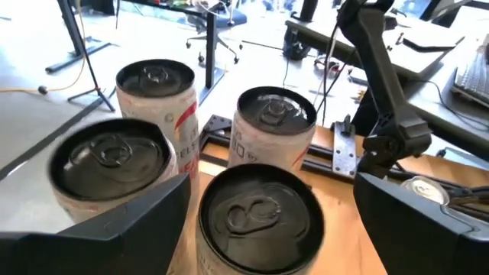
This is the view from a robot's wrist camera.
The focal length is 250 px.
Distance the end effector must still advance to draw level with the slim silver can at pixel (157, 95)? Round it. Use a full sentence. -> Projected onto the approach axis, the distance from the fingertips to the slim silver can at pixel (157, 95) comes to 0.06m.
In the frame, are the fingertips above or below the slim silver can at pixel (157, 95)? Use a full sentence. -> In the frame, the fingertips are below the slim silver can at pixel (157, 95).
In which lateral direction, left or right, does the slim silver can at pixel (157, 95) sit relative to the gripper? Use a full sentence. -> Relative to the end effector, the slim silver can at pixel (157, 95) falls on the left.
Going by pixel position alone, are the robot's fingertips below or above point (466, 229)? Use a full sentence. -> In the image, the robot's fingertips are above point (466, 229).
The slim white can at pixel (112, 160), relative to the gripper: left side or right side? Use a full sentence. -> Relative to the end effector, the slim white can at pixel (112, 160) falls on the left.
